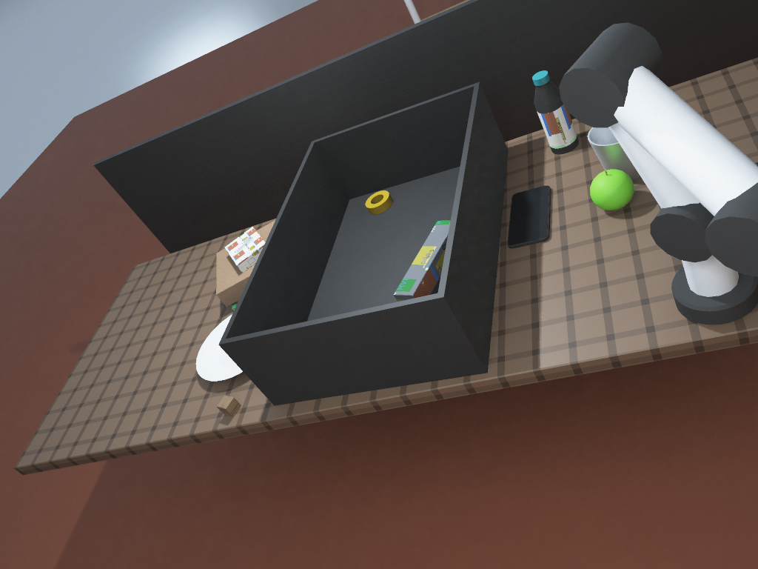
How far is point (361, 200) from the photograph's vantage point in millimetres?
1571

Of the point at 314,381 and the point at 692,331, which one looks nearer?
the point at 692,331

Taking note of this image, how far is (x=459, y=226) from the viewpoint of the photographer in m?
1.047

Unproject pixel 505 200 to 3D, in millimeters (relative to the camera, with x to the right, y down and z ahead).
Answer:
(247, -163, 1316)

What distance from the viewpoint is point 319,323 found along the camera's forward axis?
101.6 centimetres

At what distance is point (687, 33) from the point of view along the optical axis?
55.26 inches

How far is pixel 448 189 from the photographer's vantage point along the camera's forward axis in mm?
1434

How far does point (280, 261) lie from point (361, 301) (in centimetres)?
17.2

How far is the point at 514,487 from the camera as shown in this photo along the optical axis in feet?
5.110

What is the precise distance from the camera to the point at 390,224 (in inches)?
56.66

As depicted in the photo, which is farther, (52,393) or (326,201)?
(52,393)

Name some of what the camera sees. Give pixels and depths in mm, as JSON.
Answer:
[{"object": "box", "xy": [247, 251], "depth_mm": 1484}, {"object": "phone", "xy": [529, 217], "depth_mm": 1230}]

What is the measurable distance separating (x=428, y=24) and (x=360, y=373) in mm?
816

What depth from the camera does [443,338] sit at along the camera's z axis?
987mm

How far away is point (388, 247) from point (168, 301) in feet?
2.036

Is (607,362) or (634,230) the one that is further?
(634,230)

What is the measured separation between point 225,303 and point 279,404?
37.2 cm

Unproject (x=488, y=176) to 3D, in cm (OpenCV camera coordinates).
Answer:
(20.5, -20.1, 125.9)
